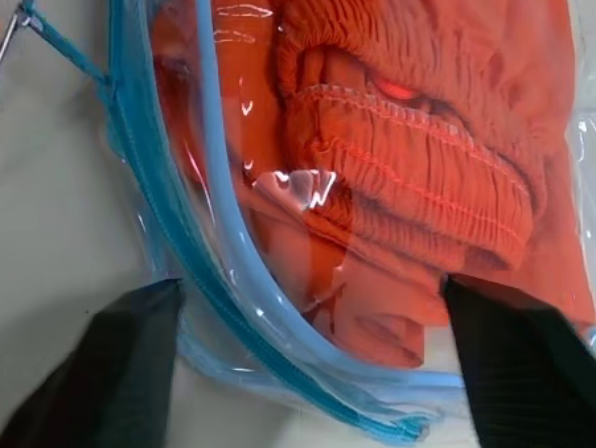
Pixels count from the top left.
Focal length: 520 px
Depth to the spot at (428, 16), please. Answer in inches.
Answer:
Approximately 6 in.
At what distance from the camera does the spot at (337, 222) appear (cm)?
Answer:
Its depth is about 12 cm.
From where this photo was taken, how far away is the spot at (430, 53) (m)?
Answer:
Approximately 0.14 m.
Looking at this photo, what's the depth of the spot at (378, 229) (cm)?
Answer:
12 cm or so.
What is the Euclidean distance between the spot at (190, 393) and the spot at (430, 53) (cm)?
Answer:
10 cm
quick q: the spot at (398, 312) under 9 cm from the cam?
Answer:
No.
